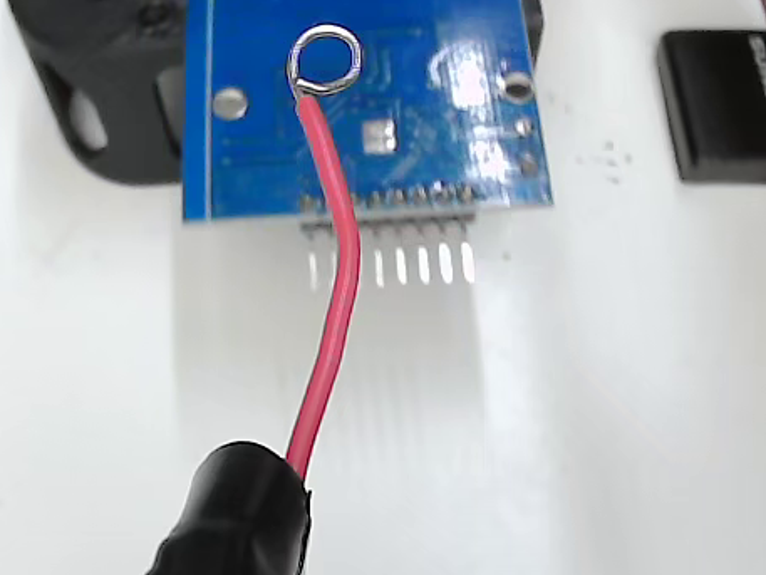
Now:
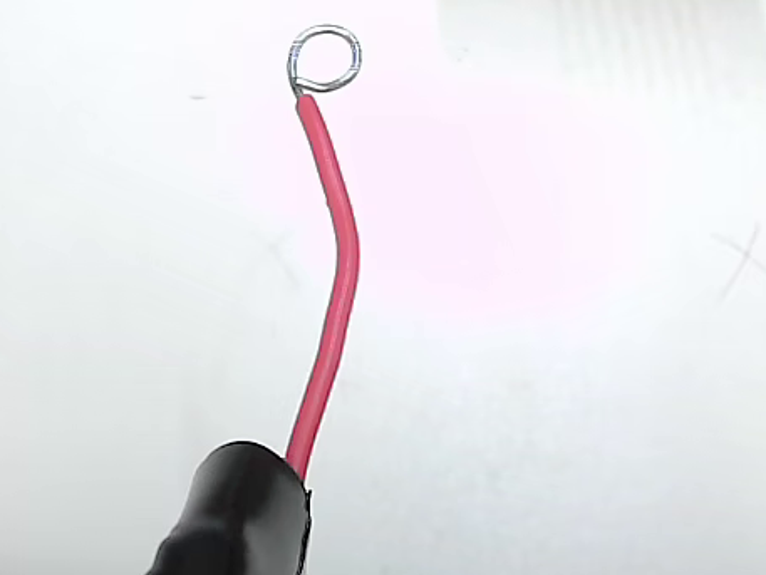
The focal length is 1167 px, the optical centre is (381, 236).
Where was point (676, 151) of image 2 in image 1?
[386, 522]
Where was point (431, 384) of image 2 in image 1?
out of view
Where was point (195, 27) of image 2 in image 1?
out of view
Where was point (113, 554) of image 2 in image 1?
out of view
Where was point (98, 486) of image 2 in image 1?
out of view
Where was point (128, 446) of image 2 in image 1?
out of view
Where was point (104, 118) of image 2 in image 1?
out of view
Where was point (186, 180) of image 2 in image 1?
out of view
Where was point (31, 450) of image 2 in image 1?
out of view
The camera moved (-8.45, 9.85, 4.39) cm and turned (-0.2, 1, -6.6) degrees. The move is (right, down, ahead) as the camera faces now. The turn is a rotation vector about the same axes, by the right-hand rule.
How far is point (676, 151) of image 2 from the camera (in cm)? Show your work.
In image 1: (386, 522)
Lens distortion: too large to triangulate
Depth by eye ≈ 27.2 cm
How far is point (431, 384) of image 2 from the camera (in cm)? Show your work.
In image 1: out of view, so can't triangulate
Depth by eye ≈ 24.3 cm
